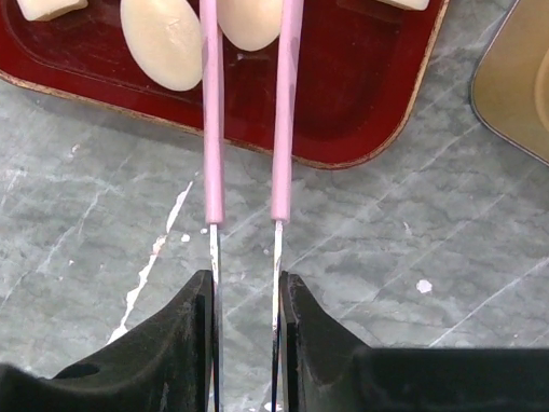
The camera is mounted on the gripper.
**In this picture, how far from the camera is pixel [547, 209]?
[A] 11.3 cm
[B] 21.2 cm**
[B]

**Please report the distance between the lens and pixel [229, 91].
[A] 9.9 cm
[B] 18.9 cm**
[B]

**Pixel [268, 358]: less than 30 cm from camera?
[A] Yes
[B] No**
[A]

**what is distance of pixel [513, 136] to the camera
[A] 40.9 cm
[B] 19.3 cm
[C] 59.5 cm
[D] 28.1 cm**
[B]

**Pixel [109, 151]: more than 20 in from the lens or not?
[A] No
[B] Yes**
[A]

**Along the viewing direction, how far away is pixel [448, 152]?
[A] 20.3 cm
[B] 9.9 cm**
[A]

